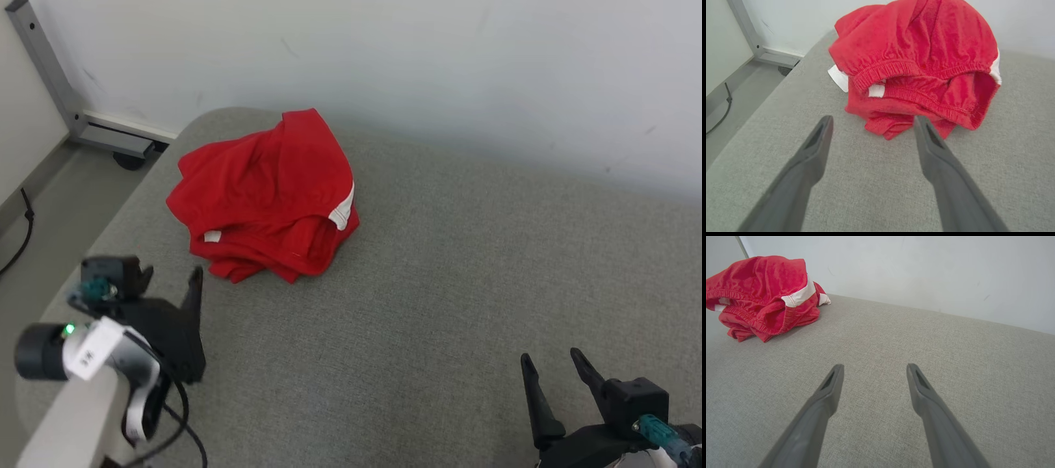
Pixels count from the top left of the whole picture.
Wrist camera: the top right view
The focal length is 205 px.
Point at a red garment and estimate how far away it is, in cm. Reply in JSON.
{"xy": [922, 48], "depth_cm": 23.4}
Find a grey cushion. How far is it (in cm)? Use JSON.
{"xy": [1043, 156], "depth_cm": 23.0}
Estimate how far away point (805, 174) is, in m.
0.074
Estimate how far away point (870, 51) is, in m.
0.191
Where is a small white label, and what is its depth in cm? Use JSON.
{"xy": [877, 90], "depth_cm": 21.1}
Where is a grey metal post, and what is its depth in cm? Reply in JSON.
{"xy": [739, 14], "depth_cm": 69.2}
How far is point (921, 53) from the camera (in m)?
0.233
